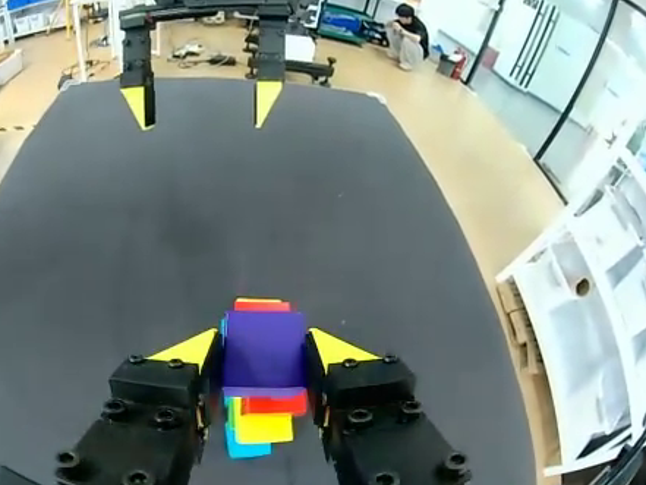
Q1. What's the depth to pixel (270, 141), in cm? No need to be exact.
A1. 43 cm.

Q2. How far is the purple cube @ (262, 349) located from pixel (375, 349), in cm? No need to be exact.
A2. 22 cm.

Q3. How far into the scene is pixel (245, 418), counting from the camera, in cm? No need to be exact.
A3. 15 cm.

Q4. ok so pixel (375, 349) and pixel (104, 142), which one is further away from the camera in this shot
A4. Pixel (104, 142).

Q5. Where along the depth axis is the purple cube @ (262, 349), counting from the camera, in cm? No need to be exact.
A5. 10 cm.

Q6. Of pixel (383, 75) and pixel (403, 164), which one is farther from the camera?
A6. Pixel (383, 75).

